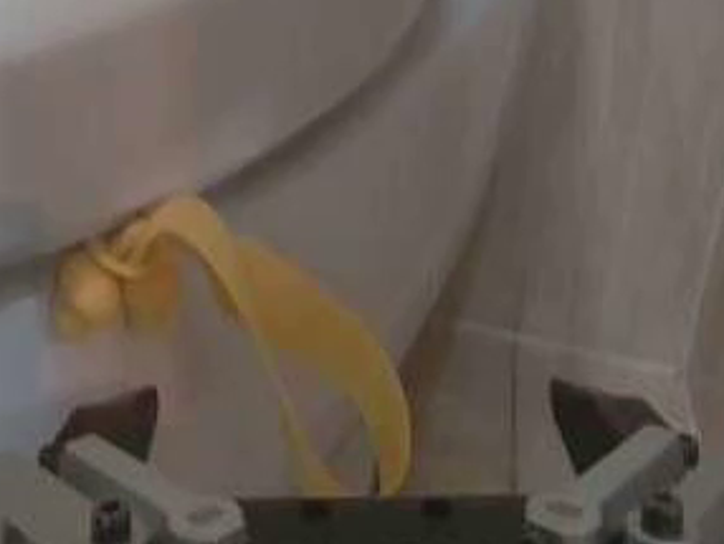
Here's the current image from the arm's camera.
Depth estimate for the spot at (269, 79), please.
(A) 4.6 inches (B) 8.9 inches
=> (B)
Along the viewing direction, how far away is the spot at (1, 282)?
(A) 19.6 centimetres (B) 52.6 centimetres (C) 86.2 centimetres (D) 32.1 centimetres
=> (A)
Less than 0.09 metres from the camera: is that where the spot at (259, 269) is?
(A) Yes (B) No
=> (B)
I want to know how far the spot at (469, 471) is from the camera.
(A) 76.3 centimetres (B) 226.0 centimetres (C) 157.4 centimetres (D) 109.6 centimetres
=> (A)
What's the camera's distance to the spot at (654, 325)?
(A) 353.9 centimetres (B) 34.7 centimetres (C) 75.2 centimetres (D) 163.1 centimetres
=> (C)
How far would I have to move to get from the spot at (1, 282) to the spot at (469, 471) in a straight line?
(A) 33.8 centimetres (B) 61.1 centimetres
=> (B)
